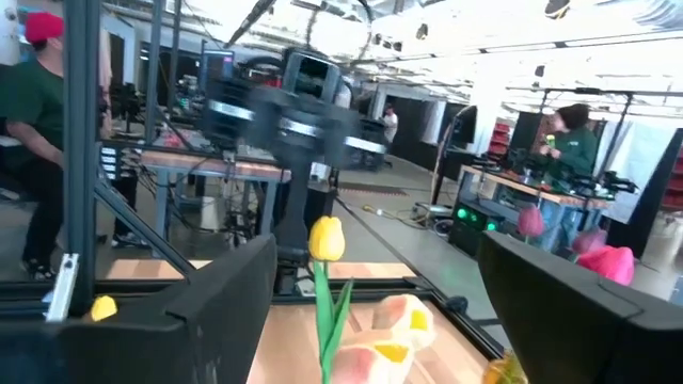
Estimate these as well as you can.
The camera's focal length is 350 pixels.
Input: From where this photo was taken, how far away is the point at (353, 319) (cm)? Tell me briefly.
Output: Looks like 73 cm.
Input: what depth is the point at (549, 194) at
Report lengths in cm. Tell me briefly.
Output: It's 307 cm away.
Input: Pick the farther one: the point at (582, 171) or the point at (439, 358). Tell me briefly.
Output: I'd go with the point at (582, 171).
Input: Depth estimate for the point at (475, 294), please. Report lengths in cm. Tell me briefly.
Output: 280 cm, roughly.
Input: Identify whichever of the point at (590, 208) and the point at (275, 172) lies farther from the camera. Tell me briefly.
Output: I think the point at (590, 208).
